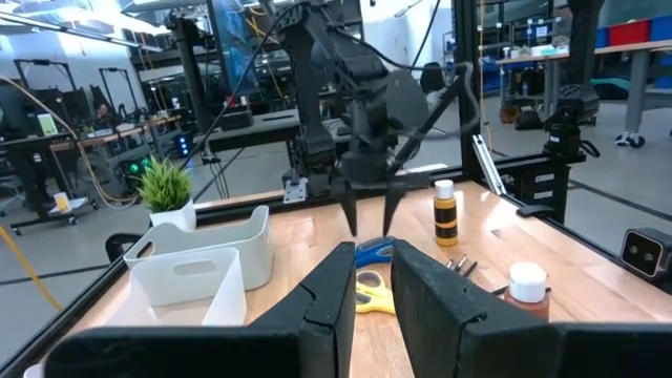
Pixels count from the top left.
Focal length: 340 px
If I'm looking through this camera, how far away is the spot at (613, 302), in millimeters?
359 millimeters.

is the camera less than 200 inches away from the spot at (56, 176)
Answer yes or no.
Yes.

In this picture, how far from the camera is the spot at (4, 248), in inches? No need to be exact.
Looks like 124 inches.

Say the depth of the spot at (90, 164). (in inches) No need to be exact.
That's 141 inches.

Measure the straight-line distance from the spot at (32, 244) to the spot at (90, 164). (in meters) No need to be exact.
Roughly 0.93 meters in a straight line.

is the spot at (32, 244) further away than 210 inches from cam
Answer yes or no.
No.

